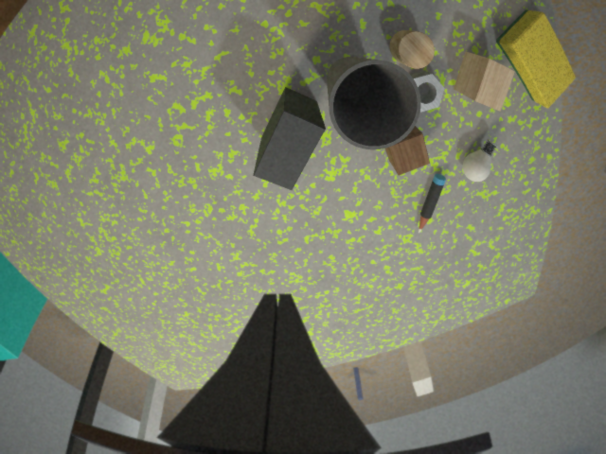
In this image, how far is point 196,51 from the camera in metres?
0.26

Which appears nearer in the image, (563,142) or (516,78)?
(516,78)

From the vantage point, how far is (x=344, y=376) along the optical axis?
2.46 meters

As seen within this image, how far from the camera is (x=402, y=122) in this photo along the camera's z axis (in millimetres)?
223

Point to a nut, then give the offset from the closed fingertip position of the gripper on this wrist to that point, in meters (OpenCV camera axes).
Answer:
(433, 90), offset (0.150, -0.176, 0.169)

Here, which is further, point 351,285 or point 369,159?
point 351,285

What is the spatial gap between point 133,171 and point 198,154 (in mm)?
96

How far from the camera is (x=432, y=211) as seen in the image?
0.38m

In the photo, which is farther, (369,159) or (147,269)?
(147,269)

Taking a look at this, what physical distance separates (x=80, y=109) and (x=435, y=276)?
0.59 m

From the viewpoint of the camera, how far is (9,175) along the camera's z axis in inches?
12.64

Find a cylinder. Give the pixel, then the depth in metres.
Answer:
(412, 48), 0.243 metres

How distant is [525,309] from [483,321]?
1.521ft

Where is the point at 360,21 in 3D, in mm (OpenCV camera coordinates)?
(57, -205, 251)

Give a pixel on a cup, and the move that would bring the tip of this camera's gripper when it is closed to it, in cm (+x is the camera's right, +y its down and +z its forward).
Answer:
(372, 101), offset (7.8, -15.1, 15.9)

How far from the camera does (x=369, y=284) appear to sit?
49.0cm

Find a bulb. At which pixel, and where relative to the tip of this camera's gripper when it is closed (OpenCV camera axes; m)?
(479,163), offset (0.223, -0.106, 0.203)

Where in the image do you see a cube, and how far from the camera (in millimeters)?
(409, 152), 303 millimeters

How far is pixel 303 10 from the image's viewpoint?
24.4cm

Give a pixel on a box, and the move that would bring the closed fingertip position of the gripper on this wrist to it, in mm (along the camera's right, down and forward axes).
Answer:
(289, 139), offset (-2, -99, 121)

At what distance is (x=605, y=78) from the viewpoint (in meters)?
0.86

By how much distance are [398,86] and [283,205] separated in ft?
0.70

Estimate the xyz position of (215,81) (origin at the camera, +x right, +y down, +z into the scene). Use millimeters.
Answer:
(-92, -152, 285)
